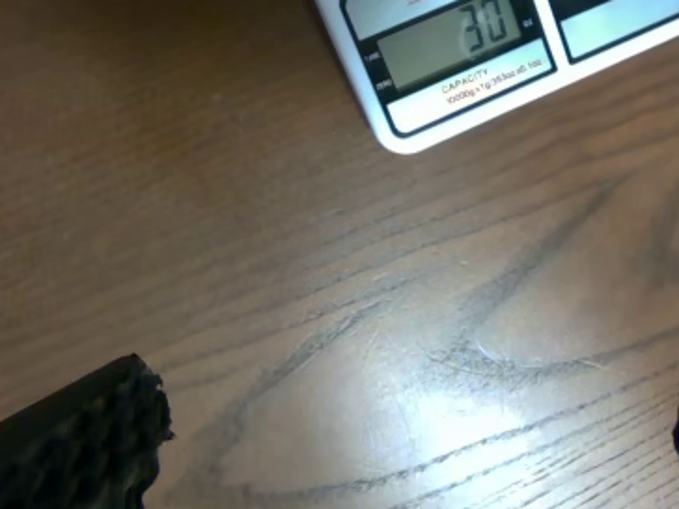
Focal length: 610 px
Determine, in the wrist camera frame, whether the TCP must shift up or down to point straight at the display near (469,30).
Up.
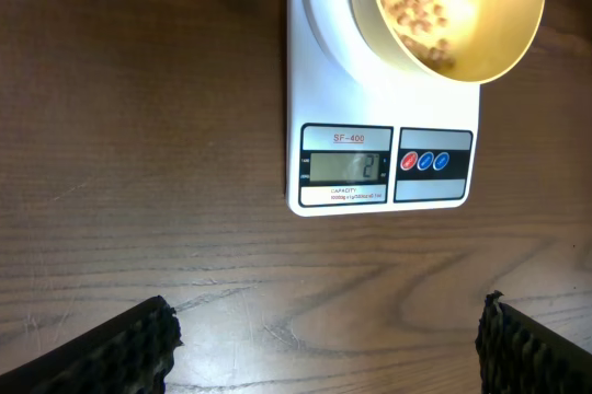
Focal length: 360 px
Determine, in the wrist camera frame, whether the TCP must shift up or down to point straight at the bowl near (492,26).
Up.
